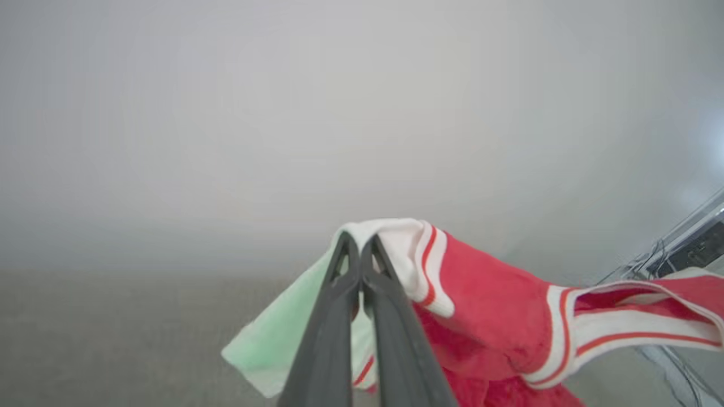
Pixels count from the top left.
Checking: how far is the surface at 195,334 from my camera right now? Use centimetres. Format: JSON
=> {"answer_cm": 24.2}
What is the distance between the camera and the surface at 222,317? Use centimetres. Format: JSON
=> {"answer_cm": 26.5}
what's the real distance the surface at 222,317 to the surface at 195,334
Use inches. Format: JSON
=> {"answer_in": 1.1}
